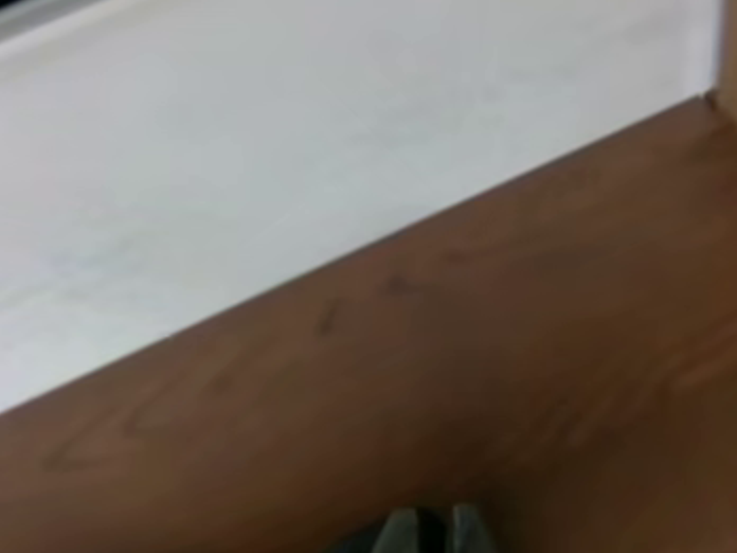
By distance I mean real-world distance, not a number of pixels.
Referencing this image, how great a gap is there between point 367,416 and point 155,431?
24.2cm

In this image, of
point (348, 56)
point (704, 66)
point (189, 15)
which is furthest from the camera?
point (704, 66)

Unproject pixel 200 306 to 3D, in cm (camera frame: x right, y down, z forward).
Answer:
(-19.7, 3.6, 83.9)

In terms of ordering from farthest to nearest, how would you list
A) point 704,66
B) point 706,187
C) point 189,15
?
point 704,66 → point 706,187 → point 189,15

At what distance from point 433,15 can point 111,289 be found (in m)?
0.45

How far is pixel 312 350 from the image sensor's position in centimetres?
77.4

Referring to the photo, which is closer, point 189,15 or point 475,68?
point 189,15

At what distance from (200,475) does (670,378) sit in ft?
1.57

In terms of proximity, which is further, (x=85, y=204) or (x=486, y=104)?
(x=486, y=104)

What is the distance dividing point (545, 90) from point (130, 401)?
23.34 inches

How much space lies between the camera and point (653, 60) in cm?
79.4

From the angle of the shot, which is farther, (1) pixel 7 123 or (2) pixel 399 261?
(2) pixel 399 261

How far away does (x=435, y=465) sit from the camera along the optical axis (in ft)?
2.10

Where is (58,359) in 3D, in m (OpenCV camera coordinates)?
(-0.357, 0.097, 0.828)

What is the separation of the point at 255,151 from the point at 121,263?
192mm

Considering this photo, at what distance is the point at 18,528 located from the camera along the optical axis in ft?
2.43

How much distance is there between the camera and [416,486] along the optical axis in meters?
0.63

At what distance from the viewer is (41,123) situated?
64.9 cm

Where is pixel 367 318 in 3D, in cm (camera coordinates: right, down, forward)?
(0.1, 4.8, 77.9)

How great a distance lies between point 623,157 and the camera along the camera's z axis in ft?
2.70

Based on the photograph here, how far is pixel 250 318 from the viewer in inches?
32.86

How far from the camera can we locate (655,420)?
0.60 meters

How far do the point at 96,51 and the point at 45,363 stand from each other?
1.262 feet
